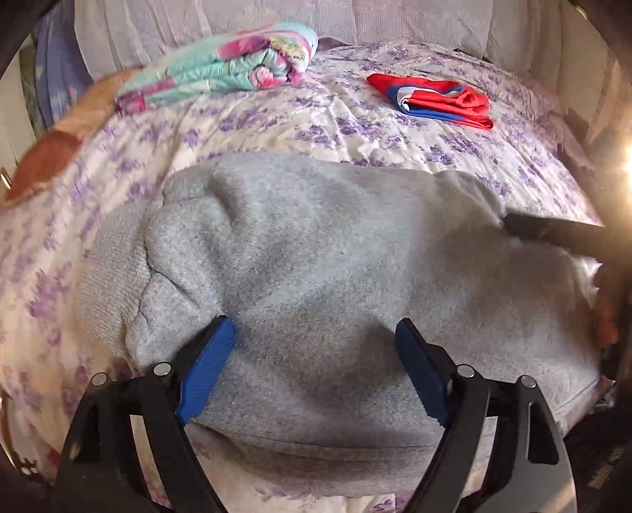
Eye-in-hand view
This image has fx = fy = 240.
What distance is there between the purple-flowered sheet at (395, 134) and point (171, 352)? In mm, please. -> 323 mm
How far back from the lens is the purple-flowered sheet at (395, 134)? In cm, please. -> 27.4 cm
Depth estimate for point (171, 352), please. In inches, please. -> 3.1 in
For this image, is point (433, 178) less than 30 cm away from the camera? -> Yes
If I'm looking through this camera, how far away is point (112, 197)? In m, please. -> 0.194 m
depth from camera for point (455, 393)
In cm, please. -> 6.0 cm
